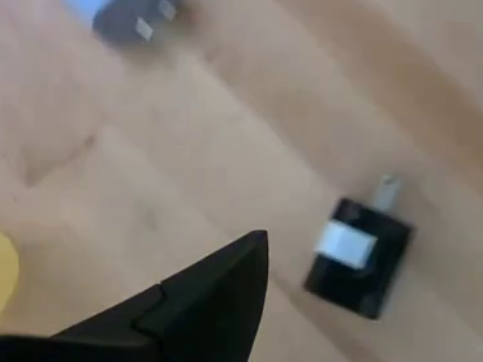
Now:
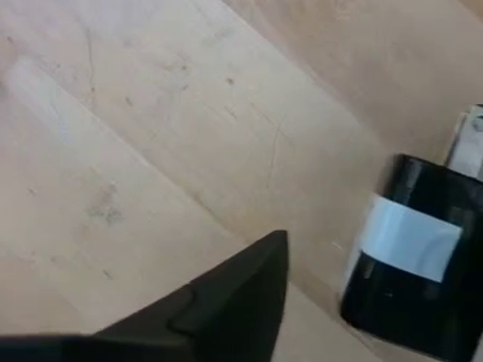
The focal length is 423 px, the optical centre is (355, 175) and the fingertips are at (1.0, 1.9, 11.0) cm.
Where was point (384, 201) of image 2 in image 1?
[332, 223]
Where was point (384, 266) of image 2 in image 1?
[330, 258]
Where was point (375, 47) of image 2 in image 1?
[329, 132]
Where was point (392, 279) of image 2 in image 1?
[334, 266]
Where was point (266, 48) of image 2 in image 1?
[261, 127]
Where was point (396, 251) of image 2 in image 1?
[337, 250]
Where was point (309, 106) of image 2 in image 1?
[286, 164]
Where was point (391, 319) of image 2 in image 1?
[332, 290]
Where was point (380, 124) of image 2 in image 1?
[331, 178]
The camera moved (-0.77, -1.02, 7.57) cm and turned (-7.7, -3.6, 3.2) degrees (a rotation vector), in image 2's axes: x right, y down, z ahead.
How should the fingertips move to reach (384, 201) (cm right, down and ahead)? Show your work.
Match in image 1: (332, 223)
Lens distortion: small
With the camera's turn undone = (332, 223) rotated by (7.7, 3.6, -3.2) degrees = (360, 166)
Parallax in y = 166 − 201 = -35 px
Pixels from centre = 166 − 175 = -9 px
Depth = (focal length × move down − pixels from centre × move ahead) / parallax = (423 × (-1.02) − (-9) × 7.57) / (-35) = (-431.46 − (-68.13)) / (-35) = -363.33 / (-35) = 10.4 cm
Right of the camera = (x − centre x) × depth / focal length = (384 − 355) × 10.4 / 423 = 0.7 cm
Down from the camera = (y − centre y) × depth / focal length = (201 − 175) × 10.4 / 423 = 0.6 cm
From the fingertips = (right, down, depth) − fingertips = (0.7, 0.6, 10.4) − (1.0, 1.9, 11.0) = (-0.3, -1.3, -0.6) cm
Would closing now pinch that exact spot? maybe
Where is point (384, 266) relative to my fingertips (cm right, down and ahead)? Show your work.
Match in image 1: (330, 258)
Lens distortion: small
With the camera's turn undone = (330, 258) rotated by (7.7, 3.6, -3.2) degrees = (360, 201)
Parallax in y = 201 − 266 = -65 px
Pixels from centre = 201 − 175 = 26 px
Depth = (focal length × move down − pixels from centre × move ahead) / parallax = (423 × (-1.02) − 26 × 7.57) / (-65) = (-431.46 − 196.82) / (-65) = -628.28 / (-65) = 9.7 cm
Right of the camera = (x − centre x) × depth / focal length = (384 − 355) × 9.7 / 423 = 0.7 cm
Down from the camera = (y − centre y) × depth / focal length = (266 − 175) × 9.7 / 423 = 2.1 cm
From the fingertips = (right, down, depth) − fingertips = (0.7, 2.1, 9.7) − (1.0, 1.9, 11.0) = (-0.3, 0.2, -1.3) cm
Would closing now pinch that exact spot? yes
